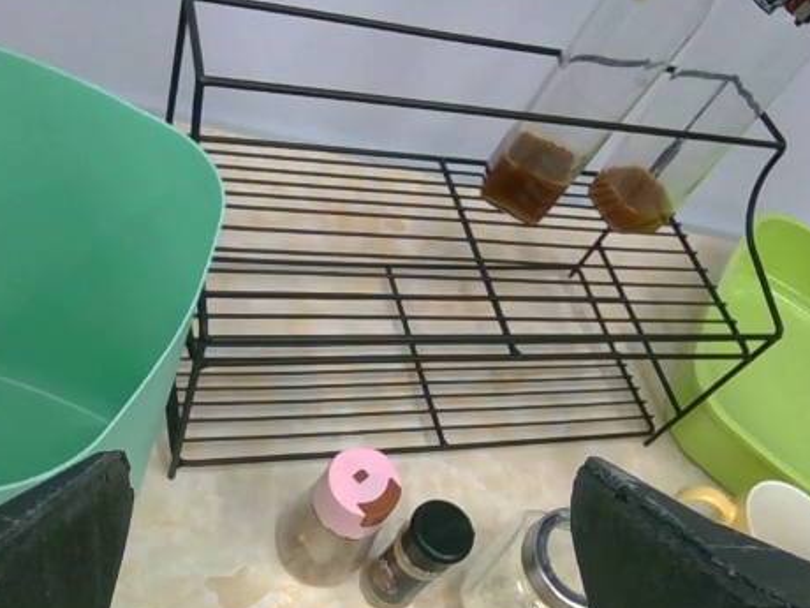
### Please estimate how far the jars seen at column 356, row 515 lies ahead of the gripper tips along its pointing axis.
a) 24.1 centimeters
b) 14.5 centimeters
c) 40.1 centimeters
b

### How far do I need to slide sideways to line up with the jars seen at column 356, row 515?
0.7 centimeters to the right

